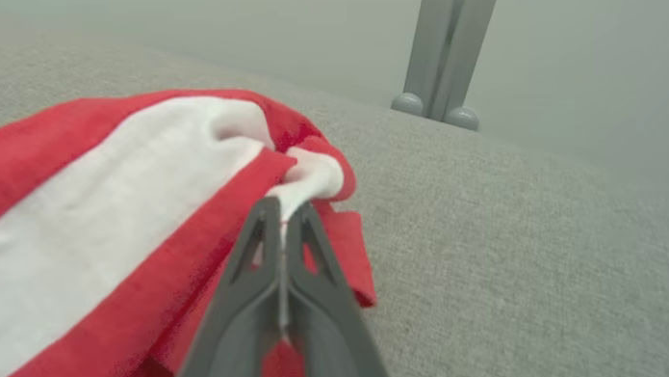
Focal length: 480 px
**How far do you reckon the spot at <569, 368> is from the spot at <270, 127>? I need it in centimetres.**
approx 13.2 cm

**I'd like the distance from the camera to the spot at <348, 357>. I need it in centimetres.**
Around 6.9 cm.

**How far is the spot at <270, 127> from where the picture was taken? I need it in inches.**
It's about 5.3 in away.

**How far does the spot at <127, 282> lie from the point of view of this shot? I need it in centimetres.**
I'd say 10.6 cm.

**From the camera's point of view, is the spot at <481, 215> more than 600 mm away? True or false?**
false

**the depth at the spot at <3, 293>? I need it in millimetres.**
100 mm, roughly.

